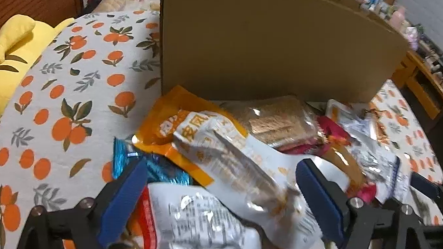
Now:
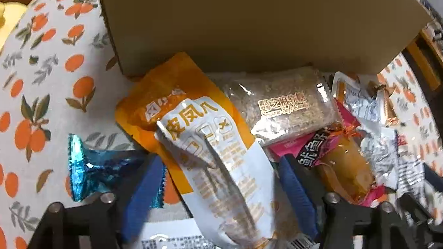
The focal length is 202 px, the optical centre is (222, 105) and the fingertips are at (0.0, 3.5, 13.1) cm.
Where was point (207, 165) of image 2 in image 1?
[220, 152]
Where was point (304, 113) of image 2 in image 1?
[289, 129]
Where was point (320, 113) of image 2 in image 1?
[302, 129]
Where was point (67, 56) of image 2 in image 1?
[108, 74]
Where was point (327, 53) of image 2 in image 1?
[320, 84]
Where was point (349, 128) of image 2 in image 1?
[340, 140]
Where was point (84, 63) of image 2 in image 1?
[125, 81]
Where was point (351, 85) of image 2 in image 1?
[344, 109]
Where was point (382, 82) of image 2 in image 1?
[372, 108]
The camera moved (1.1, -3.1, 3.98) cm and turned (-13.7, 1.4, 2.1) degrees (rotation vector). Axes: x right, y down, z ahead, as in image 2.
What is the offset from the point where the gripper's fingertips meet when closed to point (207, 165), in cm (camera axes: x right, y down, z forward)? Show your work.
In image 1: (220, 152)
Lens distortion: small
Corrected for the turn = (220, 152) rotated by (13.7, -1.4, -2.1) degrees = (216, 103)
Disparity in y = 103 - 165 = -62 px
Pixels from centre = 103 - 105 = -2 px
Depth = (focal length * move down - pixels from centre * move ahead) / disparity = (202 * (-3.1) - (-2) * 3.98) / (-62) = (-626.2 - (-7.96)) / (-62) = -618.24 / (-62) = 10.0 cm
Right of the camera ≈ -0.8 cm
Down from the camera ≈ 3.1 cm
From the fingertips = (right, down, depth) - fingertips = (-0.8, 3.1, 10.0) - (0.0, 3.5, 13.1) = (-0.8, -0.4, -3.1) cm
Would the fingertips close on that exact spot? maybe
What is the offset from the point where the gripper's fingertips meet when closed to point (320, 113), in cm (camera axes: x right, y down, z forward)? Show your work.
In image 1: (302, 129)
Lens distortion: small
Corrected for the turn = (302, 129) rotated by (13.7, -1.4, -2.1) degrees = (296, 78)
Disparity in y = 78 - 113 = -35 px
Pixels from centre = 78 - 105 = -27 px
Depth = (focal length * move down - pixels from centre * move ahead) / disparity = (202 * (-3.1) - (-27) * 3.98) / (-35) = (-626.2 - (-107.46)) / (-35) = -518.74 / (-35) = 14.8 cm
Right of the camera ≈ 7.8 cm
Down from the camera ≈ 0.6 cm
From the fingertips = (right, down, depth) - fingertips = (7.8, 0.6, 14.8) - (0.0, 3.5, 13.1) = (7.8, -2.9, 1.7) cm
Would the fingertips close on that exact spot? no
